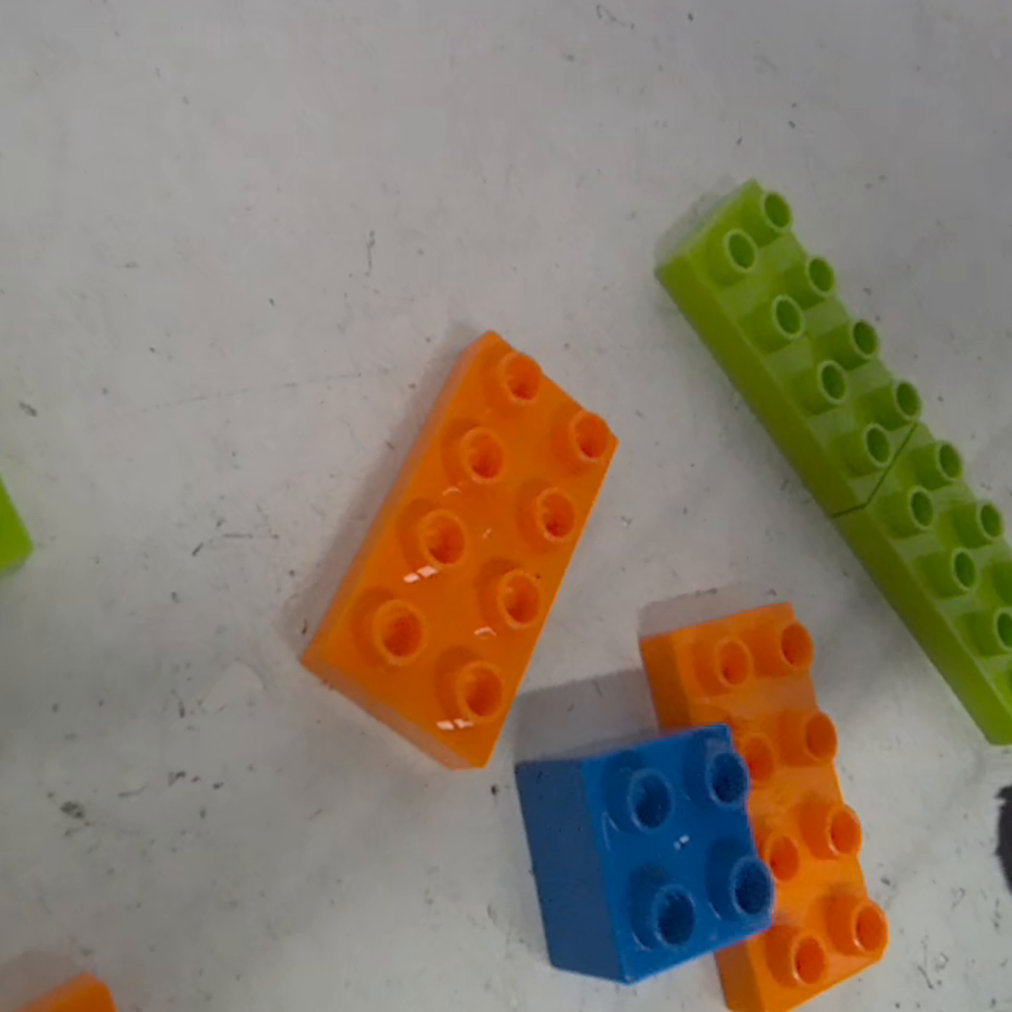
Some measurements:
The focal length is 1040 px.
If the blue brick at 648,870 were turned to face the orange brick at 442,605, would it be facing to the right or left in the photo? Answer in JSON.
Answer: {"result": "left"}
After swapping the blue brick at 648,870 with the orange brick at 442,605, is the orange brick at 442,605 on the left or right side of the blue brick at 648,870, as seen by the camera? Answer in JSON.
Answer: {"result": "right"}
